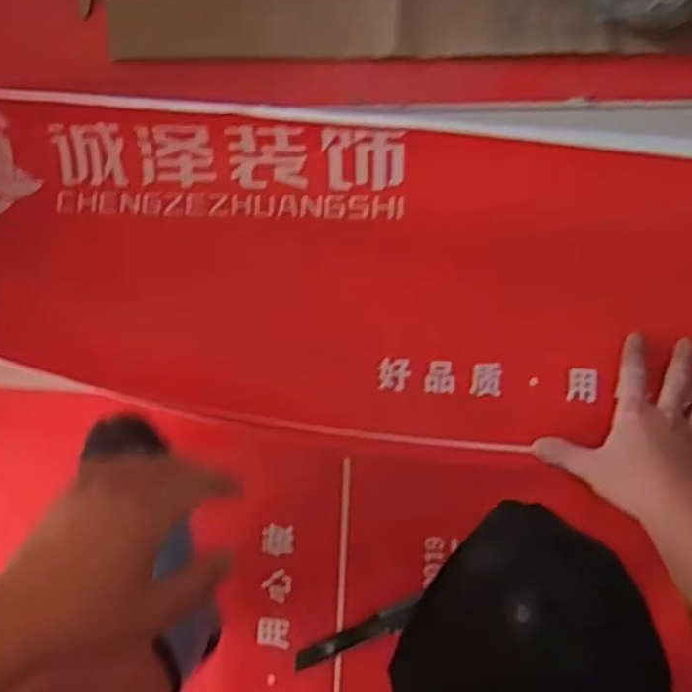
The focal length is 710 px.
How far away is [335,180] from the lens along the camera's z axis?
2.213 ft

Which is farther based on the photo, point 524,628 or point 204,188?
point 204,188

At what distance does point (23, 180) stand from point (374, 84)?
1.217 ft

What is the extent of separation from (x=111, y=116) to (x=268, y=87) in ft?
0.526

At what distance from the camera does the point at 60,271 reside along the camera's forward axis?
0.710 m

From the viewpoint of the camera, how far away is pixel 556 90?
2.272 ft

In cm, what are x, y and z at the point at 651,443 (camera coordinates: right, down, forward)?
(23.8, 7.5, 59.7)

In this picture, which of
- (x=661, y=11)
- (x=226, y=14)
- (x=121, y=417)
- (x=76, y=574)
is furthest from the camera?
(x=226, y=14)

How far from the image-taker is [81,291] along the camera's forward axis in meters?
0.720

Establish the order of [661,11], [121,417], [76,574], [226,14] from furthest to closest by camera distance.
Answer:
[226,14] > [661,11] > [121,417] > [76,574]

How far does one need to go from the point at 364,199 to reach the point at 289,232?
8.0cm

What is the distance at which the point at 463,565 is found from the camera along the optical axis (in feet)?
1.410

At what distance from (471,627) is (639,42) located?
0.557 metres

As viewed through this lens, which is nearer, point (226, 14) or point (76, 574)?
point (76, 574)

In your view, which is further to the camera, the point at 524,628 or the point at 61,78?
the point at 61,78

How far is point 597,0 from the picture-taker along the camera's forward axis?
0.663 metres

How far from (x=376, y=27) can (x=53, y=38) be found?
336mm

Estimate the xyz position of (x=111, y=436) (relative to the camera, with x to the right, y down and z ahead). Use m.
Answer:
(-0.185, 0.071, 0.549)

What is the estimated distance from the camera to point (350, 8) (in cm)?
69.7

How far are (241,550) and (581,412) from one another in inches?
13.03

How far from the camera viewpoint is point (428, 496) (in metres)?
0.681

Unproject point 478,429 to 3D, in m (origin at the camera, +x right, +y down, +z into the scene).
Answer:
(0.119, 0.076, 0.679)

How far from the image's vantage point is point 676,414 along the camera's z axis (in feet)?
2.010
